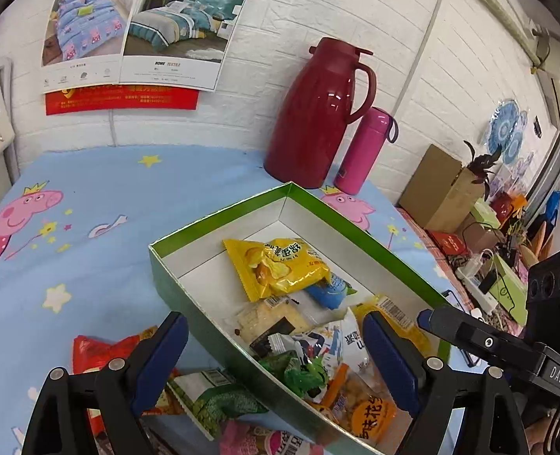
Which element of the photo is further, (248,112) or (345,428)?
(248,112)

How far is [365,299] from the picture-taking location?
292 mm

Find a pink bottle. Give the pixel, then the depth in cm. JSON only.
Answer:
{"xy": [366, 149], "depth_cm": 45.0}

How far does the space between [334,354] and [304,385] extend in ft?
0.138

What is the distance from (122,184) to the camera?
33.0 centimetres

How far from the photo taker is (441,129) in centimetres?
60.9

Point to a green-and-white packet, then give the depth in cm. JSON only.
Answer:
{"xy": [212, 395], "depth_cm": 13.2}

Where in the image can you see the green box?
(180, 282)

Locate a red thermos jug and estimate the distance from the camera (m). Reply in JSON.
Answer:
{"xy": [317, 114], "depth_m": 0.391}

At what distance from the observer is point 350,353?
0.190 meters

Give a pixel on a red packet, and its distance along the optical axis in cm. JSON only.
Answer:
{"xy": [94, 352], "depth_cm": 12.1}

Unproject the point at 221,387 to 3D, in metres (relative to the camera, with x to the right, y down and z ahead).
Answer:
(-0.042, 0.115, 0.143)

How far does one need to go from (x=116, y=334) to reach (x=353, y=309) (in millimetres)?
249

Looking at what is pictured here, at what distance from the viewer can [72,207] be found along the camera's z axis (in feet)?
0.857

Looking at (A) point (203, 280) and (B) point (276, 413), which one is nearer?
(B) point (276, 413)

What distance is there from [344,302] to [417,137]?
2.002 ft

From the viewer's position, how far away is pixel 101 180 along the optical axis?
323 millimetres

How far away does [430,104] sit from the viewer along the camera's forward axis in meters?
0.539

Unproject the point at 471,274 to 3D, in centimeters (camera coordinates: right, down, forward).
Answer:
(59.9, 12.9, 56.6)

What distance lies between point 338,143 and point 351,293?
29.3cm

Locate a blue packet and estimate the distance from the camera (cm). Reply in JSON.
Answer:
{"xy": [329, 290], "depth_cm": 25.3}

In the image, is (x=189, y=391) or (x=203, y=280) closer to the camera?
(x=189, y=391)

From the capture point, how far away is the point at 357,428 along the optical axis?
0.452ft
